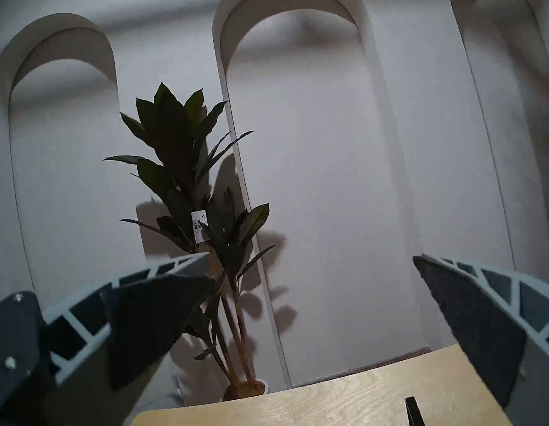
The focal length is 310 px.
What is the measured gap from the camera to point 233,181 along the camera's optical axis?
1.450 m

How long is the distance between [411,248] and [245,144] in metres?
1.043

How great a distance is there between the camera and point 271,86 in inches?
63.42

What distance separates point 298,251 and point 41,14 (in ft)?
6.092

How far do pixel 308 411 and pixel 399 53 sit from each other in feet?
5.085

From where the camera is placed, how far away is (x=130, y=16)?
4.621 ft

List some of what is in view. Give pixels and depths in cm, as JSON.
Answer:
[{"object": "potted plant", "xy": [200, 208], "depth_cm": 140.9}]

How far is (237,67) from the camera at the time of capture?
63.34 inches

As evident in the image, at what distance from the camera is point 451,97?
55.34 inches

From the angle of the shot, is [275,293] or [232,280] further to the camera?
[275,293]

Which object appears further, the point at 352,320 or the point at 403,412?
the point at 352,320

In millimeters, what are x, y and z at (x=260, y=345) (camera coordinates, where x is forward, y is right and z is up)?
(1515, -72, -621)

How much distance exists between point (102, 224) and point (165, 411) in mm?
1388

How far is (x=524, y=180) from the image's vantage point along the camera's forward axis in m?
1.604

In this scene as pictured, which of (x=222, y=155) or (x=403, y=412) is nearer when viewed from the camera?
(x=403, y=412)

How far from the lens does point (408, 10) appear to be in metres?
1.377

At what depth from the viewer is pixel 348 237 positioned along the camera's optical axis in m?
1.660

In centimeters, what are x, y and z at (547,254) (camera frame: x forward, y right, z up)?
(162.9, 167.0, -30.3)
